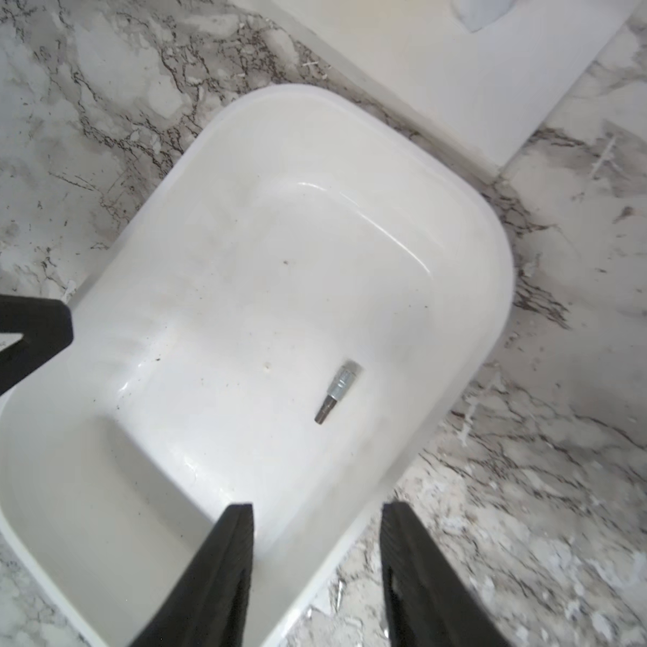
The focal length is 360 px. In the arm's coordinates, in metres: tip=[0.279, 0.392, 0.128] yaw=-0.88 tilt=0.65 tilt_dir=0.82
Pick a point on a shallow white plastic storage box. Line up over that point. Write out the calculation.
Shallow white plastic storage box: pixel (488, 252)
Spot straight below the gripper: (330, 454)
Offset right in the image ≈ 0.073 m
Offset up in the image ≈ 0.089 m
Image right, in the arm's axes = (cos(yaw), sin(yaw)) = (cos(-0.88), sin(-0.88)) = (0.637, -0.771)
Image up, in the arm's axes = (-sin(yaw), cos(yaw)) = (0.771, 0.637)
Move = offset right × image right + offset up × image up = 0.073 × (0.637, -0.771) + 0.089 × (0.771, 0.637) = (0.115, 0.000) m
Goal = tip + move = (0.279, 0.392) + (0.115, 0.000) = (0.394, 0.392) m
Length of the move = √(0.115² + 0.000²) = 0.115 m
Lined up to begin with (within 0.02 m)? 0.115 ≥ 0.02, so no
